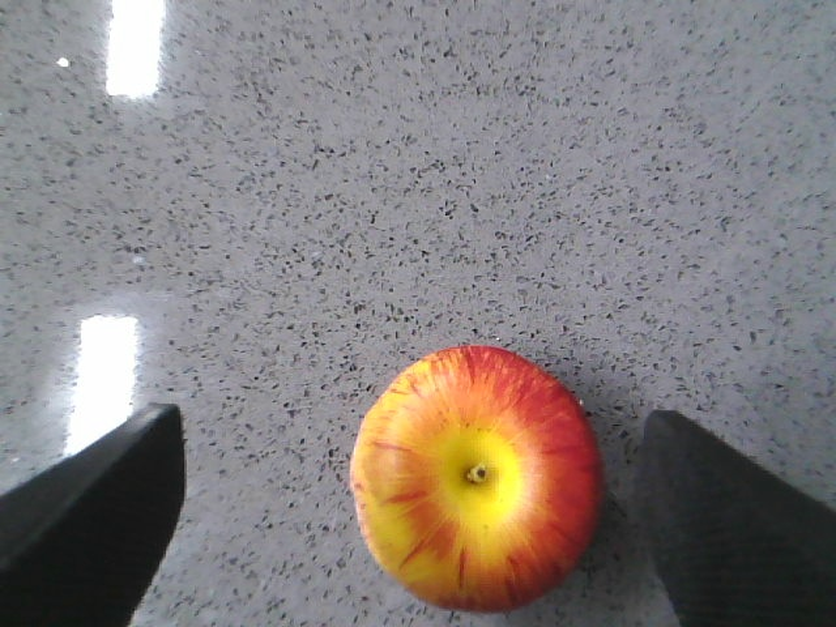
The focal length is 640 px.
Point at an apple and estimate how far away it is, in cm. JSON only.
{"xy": [477, 482], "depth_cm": 16.9}
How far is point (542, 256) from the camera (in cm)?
25.0
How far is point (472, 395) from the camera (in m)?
0.173
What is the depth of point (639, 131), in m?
0.264
